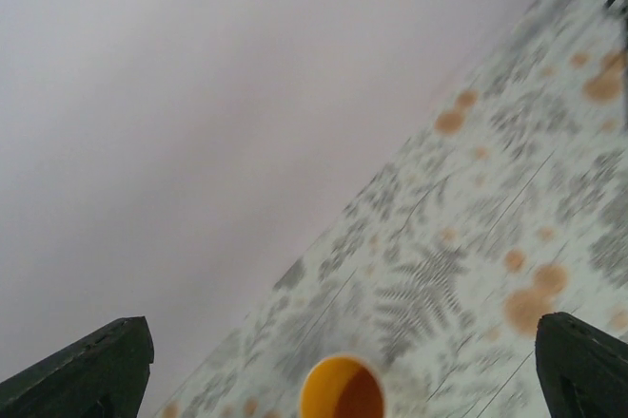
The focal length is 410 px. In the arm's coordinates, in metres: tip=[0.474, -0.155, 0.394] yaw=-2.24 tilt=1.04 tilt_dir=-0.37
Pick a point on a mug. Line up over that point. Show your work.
Mug: at (355, 389)
Where the gripper would land: (529, 405)
Offset right in the image ≈ -0.149 m
Offset up in the image ≈ 0.016 m
Image right, in the arm's axes = (cos(yaw), sin(yaw)) = (cos(-2.24), sin(-2.24)) = (-0.620, -0.784)
Image up, in the arm's axes = (-sin(yaw), cos(yaw)) = (0.784, -0.620)
Move = offset right × image right + offset up × image up = -0.149 × (-0.620, -0.784) + 0.016 × (0.784, -0.620) = (0.105, 0.107) m
Goal = tip + move = (0.474, -0.155) + (0.105, 0.107) = (0.579, -0.048) m
Distance to move = √(0.105² + 0.107²) = 0.150 m
Already lined up (within 0.02 m)? 0.150 ≥ 0.02, so no
